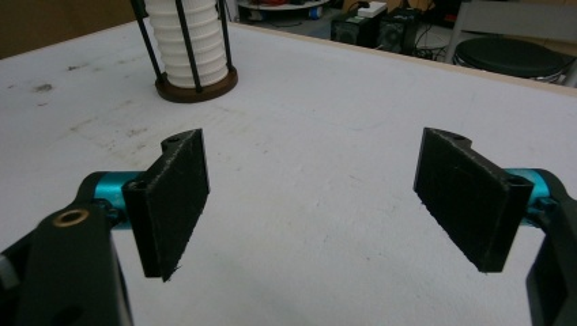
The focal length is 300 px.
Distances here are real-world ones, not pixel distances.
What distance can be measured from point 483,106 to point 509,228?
316 mm

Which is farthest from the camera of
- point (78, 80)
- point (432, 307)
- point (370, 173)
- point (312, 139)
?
point (78, 80)

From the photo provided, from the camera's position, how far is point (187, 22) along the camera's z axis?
0.316 m

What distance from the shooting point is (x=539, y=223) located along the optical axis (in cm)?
7.4

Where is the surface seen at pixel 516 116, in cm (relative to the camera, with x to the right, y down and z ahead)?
(24.5, -5.0, 31.5)

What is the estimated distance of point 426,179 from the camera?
10.6 centimetres

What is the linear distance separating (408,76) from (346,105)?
4.59 inches

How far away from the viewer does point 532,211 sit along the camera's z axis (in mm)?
76

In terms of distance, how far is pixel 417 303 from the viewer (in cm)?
17.1

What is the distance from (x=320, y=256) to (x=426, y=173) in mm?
112

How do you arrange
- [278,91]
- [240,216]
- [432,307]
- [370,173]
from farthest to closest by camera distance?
1. [278,91]
2. [370,173]
3. [240,216]
4. [432,307]

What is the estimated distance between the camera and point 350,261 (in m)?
0.193

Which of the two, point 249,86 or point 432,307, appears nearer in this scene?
point 432,307

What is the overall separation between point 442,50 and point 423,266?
216.7 cm

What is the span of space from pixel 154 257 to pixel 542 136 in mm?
356

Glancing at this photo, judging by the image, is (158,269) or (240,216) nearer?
(158,269)

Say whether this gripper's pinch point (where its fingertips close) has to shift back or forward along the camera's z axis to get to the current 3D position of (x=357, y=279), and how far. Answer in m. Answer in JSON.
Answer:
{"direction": "forward", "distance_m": 0.071}

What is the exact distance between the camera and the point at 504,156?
0.872 feet

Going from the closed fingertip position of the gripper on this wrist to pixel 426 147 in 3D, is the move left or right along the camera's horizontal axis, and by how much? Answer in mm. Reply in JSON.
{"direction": "right", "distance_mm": 41}

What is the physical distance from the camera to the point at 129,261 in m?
0.198

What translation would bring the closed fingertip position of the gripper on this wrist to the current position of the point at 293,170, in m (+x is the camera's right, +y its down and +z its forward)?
(-0.005, 0.001, 0.150)

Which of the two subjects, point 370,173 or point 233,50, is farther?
point 233,50

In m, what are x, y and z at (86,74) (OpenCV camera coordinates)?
(-0.303, -0.133, 0.440)

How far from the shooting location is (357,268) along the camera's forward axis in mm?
190

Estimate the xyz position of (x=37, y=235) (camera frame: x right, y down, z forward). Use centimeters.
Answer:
(-5.2, 1.5, 6.0)

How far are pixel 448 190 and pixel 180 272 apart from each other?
168 millimetres

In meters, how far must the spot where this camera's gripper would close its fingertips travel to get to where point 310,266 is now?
0.100
